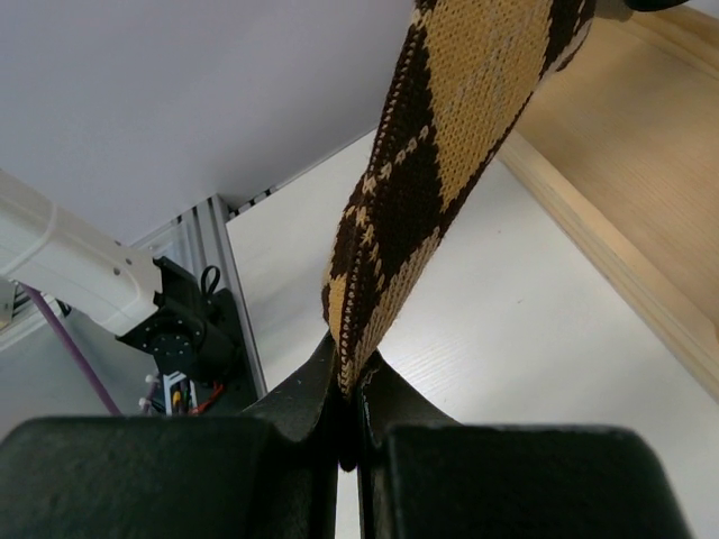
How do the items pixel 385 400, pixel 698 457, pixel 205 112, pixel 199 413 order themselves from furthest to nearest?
pixel 205 112 > pixel 199 413 > pixel 698 457 > pixel 385 400

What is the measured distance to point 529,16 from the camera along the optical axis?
0.333 feet

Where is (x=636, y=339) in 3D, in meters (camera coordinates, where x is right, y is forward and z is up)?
(0.229, 0.360, -0.055)

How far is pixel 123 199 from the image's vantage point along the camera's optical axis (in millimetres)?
659

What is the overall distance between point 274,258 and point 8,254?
0.301 metres

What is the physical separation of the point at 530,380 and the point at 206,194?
55.7 cm

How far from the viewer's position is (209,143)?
64.7 centimetres

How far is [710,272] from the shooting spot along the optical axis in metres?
0.361

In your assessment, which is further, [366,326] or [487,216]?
[487,216]

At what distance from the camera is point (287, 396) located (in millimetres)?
89

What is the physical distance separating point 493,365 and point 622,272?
13.3cm

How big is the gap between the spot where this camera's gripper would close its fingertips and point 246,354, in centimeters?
38.5

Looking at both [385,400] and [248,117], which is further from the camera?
[248,117]

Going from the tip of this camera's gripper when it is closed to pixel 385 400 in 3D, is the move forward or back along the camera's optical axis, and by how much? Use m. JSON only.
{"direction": "back", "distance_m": 0.061}

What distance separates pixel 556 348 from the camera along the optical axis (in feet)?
1.252

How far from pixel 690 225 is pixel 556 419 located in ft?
0.699

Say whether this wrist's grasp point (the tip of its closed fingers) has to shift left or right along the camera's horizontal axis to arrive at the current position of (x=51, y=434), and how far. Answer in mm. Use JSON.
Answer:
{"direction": "left", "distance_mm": 20}

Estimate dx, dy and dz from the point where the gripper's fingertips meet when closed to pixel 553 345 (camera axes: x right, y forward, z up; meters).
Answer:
(0.174, 0.235, -0.043)

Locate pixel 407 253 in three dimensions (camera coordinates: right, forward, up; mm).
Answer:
(11, 102, 5)

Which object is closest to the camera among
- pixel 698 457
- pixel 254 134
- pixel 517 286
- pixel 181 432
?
pixel 181 432

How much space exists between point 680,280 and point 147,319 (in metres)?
0.464

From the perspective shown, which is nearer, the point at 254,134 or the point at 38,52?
the point at 38,52

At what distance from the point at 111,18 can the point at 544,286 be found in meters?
0.561

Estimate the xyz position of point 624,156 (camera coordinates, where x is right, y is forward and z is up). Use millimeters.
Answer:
(273, 449, 120)

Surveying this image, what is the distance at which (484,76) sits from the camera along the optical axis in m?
0.100

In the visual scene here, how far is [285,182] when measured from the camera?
70.6cm

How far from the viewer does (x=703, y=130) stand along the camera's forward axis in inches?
16.91
